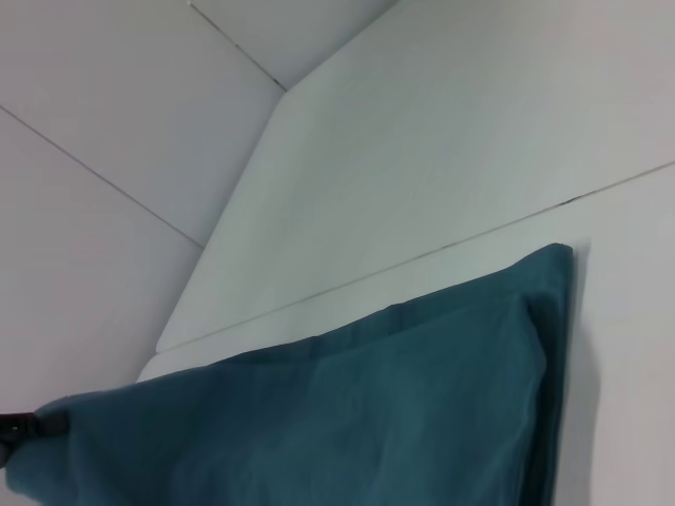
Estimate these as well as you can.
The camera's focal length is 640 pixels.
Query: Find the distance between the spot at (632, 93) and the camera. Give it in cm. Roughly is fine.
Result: 47 centimetres
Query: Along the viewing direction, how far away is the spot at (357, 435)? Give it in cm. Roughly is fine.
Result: 45 centimetres
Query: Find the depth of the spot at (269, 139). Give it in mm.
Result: 1160 millimetres
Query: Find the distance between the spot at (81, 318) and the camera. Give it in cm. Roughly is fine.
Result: 94 centimetres
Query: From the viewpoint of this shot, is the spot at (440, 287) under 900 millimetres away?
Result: yep
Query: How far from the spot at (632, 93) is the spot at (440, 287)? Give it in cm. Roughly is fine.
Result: 20 centimetres
